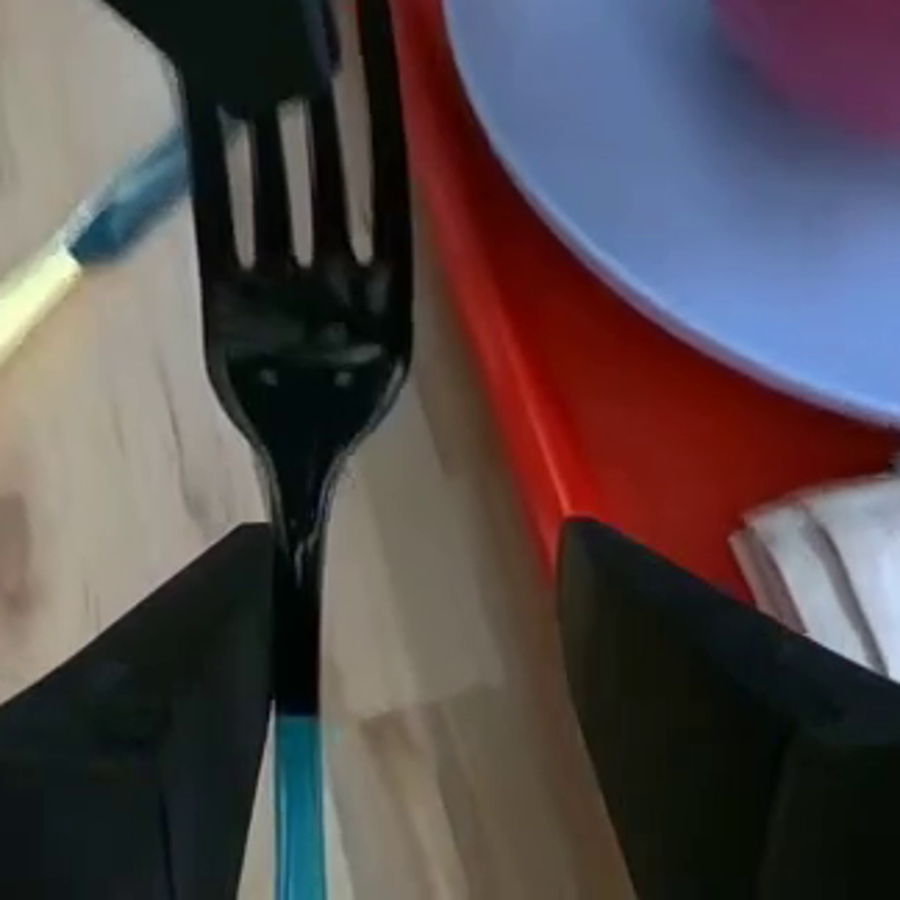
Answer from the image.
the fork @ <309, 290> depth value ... 10.9 cm
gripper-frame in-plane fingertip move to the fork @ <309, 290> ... Left by 1.3 cm; up by 3.0 cm
